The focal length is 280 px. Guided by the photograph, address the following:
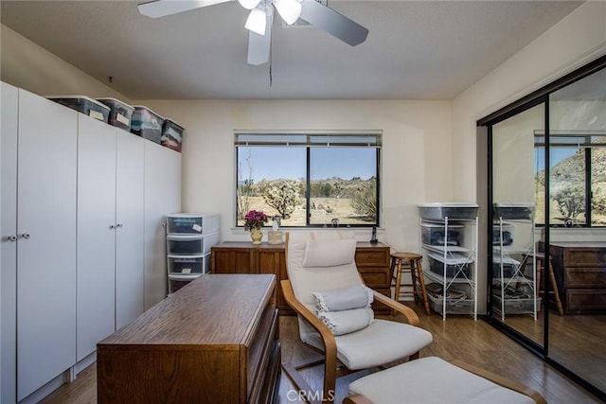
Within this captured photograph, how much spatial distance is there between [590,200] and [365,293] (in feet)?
5.63

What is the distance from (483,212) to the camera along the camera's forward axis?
10.5 ft

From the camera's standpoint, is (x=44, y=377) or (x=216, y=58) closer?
(x=44, y=377)

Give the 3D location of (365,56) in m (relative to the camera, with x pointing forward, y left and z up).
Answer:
(2.59, -0.57, 1.35)

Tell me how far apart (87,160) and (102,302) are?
3.79 feet

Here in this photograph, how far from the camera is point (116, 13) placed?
79.9 inches

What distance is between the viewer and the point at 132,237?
2.67 m

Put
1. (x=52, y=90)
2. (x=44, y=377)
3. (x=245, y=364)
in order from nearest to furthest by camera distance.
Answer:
(x=245, y=364) → (x=44, y=377) → (x=52, y=90)

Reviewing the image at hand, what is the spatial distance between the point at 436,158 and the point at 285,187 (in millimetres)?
2054

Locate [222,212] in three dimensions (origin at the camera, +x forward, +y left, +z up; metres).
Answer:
(3.73, 1.07, -0.14)

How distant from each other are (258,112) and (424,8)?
7.48 ft

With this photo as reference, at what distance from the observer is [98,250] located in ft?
7.39

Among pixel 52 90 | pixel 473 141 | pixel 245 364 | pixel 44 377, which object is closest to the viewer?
pixel 245 364

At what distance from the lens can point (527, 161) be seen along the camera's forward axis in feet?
8.48

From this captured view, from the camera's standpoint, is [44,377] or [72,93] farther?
[72,93]

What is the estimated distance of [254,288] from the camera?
1.65 metres

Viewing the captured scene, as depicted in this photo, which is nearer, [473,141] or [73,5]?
[73,5]

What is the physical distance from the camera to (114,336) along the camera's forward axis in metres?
1.02

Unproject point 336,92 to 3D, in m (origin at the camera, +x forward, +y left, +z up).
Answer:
(3.43, -0.41, 1.35)

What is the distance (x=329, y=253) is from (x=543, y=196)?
187 centimetres

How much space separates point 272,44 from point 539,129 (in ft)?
7.98

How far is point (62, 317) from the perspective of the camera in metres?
1.95

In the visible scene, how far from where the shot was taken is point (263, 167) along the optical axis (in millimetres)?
3824
